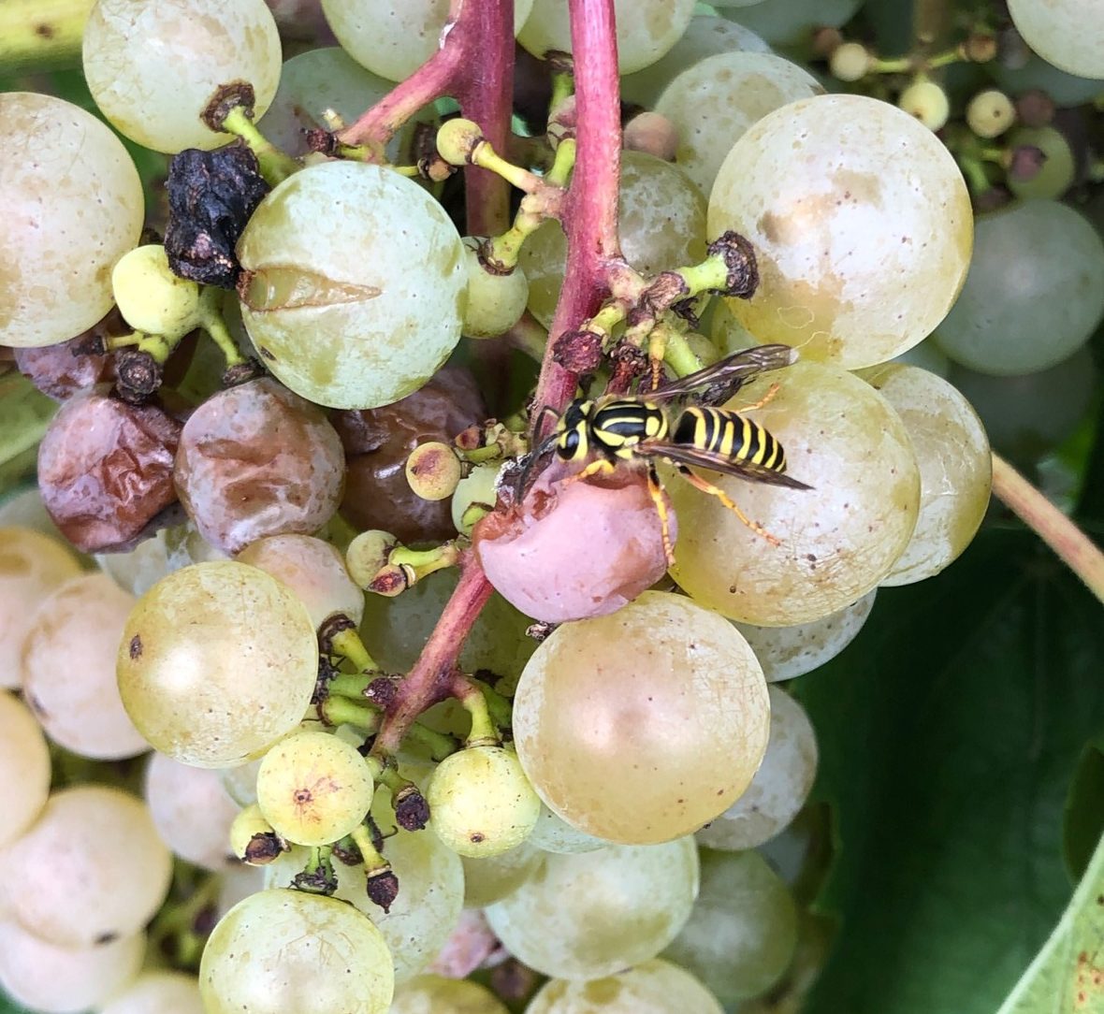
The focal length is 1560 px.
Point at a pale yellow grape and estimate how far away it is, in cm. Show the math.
Location: (846, 227)
Endpoints: (799, 102), (893, 355)
Size in the image = √((893 − 799)² + (355 − 102)²) = 270 px
Real size ≈ 1.8 cm
Depth = focal length × real size / size in the image = 1560 × 1.8 / 270 = 10.4 cm
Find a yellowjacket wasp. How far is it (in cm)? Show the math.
Location: (680, 431)
Endpoints: (537, 449), (766, 429)
Size in the image = √((766 − 537)² + (449 − 429)²) = 230 px
Real size ≈ 1.4 cm
Depth = focal length × real size / size in the image = 1560 × 1.4 / 230 = 9.5 cm
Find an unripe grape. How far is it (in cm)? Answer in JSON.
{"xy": [313, 788], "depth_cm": 10.4}
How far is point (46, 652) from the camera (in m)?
0.145
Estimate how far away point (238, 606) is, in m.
0.108
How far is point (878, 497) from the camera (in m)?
0.103
